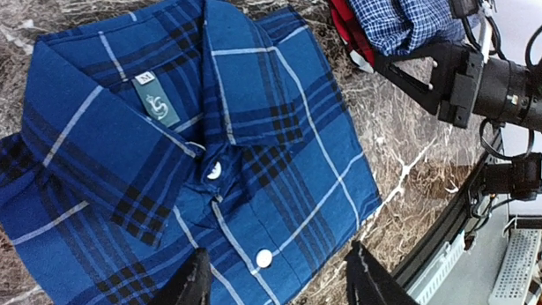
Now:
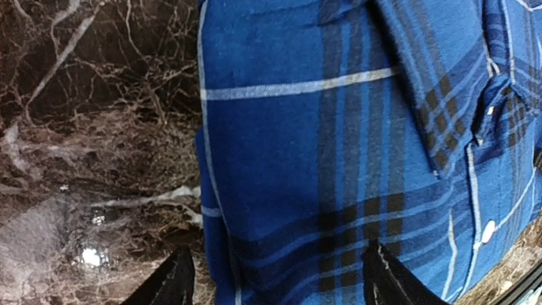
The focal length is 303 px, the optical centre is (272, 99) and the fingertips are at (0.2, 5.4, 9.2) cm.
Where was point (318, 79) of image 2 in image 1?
[49, 222]
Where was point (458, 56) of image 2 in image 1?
[136, 170]
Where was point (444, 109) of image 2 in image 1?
[139, 207]
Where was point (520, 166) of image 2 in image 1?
[290, 193]
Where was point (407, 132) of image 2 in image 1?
[119, 229]
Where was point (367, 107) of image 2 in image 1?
[87, 223]
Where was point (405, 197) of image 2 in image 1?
[141, 263]
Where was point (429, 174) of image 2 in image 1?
[149, 248]
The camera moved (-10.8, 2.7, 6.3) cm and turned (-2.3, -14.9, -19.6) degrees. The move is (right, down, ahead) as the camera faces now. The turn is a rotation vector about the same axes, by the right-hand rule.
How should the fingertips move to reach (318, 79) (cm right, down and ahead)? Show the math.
In image 1: (49, 222)
Lens distortion: too large to triangulate
Depth ≈ 8.6 cm
Right of the camera = (x - centre x) * depth / focal length = (318 - 272) * 8.6 / 303 = 1.3 cm
Down from the camera = (y - centre y) * depth / focal length = (79 - 99) * 8.6 / 303 = -0.6 cm
From the fingertips = (right, down, depth) - fingertips = (1.3, -0.6, 8.6) - (0.2, 5.4, 9.2) = (1.1, -6.0, -0.6) cm
Between the fingers? no
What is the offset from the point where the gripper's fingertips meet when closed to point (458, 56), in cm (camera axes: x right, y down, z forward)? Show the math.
In image 1: (136, 170)
Lens distortion: too large to triangulate
Depth ≈ 9.8 cm
Right of the camera ≈ 6.9 cm
Down from the camera ≈ -1.6 cm
From the fingertips = (right, down, depth) - fingertips = (6.9, -1.6, 9.8) - (0.2, 5.4, 9.2) = (6.7, -7.0, 0.6) cm
Between the fingers? no
